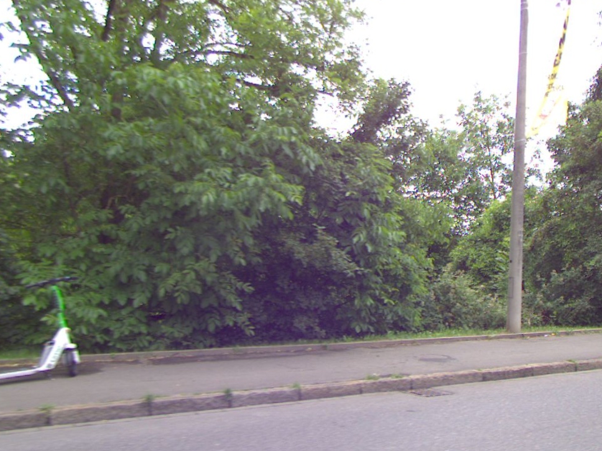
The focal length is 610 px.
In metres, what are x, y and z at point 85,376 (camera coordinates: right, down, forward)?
(-2.49, 1.70, 7.18)

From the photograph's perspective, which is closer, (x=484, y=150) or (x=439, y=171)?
(x=439, y=171)

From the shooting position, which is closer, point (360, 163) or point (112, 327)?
point (112, 327)

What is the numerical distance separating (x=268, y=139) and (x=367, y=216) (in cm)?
215

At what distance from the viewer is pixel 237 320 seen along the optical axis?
393 inches

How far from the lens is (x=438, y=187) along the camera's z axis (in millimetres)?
24872

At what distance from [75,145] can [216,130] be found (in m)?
2.47

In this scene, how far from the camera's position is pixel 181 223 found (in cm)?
957

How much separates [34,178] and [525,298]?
1208 cm

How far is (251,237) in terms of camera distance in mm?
9939

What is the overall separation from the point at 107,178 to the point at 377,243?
5.25 m

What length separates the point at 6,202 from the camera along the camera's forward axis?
9.92 metres

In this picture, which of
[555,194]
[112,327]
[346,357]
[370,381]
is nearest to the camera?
[370,381]

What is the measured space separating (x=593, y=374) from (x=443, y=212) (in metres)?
5.73

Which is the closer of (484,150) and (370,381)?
(370,381)

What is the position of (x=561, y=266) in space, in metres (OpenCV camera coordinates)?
(6.71, 1.00, 15.33)

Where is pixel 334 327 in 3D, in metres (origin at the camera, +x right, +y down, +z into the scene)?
(0.65, 1.92, 11.86)

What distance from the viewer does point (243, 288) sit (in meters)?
10.4

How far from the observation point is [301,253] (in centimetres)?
1016

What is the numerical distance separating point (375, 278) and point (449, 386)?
4312 mm

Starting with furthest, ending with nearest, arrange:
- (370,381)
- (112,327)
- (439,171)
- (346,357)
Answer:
(439,171) > (112,327) > (346,357) > (370,381)

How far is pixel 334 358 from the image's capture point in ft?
29.0

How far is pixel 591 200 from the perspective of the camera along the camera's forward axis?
16.3 metres
